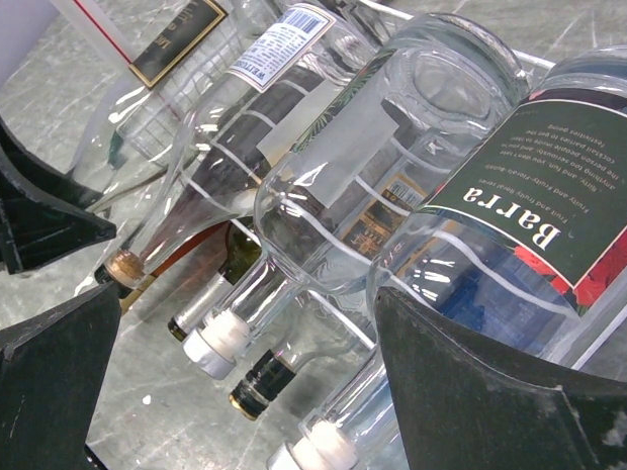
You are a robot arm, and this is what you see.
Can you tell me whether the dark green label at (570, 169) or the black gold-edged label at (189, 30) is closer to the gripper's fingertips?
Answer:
The dark green label.
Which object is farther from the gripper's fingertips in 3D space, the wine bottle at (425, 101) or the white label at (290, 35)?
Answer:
The white label.
